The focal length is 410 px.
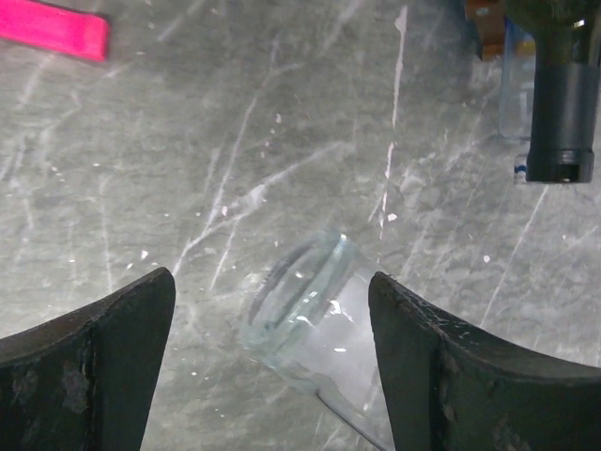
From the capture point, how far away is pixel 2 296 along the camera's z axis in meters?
0.268

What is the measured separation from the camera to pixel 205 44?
0.294 meters

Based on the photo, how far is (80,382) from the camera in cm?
8.0

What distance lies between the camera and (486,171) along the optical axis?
38.3 centimetres

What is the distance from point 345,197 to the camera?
34.1 cm

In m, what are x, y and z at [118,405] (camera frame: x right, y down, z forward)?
(-0.046, 0.045, 0.099)

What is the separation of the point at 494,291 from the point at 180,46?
0.354 m

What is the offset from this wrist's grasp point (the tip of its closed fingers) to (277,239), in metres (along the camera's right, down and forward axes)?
(-0.008, -0.007, 0.177)

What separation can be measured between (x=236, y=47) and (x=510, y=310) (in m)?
0.354

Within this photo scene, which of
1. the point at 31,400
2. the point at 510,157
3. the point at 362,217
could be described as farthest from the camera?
the point at 510,157

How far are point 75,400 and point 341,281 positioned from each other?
273 mm

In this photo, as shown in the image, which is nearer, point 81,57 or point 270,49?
point 81,57

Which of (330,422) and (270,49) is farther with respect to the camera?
(330,422)

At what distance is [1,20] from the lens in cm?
24.6

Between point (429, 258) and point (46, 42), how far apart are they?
33.9cm

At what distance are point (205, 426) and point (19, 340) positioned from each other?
0.281 meters

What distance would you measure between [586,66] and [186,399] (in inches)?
13.20

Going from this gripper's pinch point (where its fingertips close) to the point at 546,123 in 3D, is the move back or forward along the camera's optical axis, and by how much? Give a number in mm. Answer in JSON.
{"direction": "forward", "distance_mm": 58}

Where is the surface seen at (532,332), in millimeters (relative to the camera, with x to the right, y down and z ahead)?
(239, 110, 421)

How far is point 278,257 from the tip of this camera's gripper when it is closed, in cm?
17.9

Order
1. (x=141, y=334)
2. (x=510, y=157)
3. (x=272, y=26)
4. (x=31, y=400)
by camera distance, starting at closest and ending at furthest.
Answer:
(x=31, y=400) → (x=141, y=334) → (x=272, y=26) → (x=510, y=157)

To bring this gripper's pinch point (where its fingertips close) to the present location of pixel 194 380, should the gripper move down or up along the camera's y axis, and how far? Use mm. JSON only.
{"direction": "down", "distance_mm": 104}

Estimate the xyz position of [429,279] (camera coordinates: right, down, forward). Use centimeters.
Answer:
(11.8, 5.0, 37.5)

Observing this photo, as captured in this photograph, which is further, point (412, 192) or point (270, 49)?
point (412, 192)

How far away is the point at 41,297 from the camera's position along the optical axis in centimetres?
27.6

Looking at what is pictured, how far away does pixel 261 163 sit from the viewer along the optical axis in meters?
0.316

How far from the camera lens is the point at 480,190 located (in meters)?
0.382
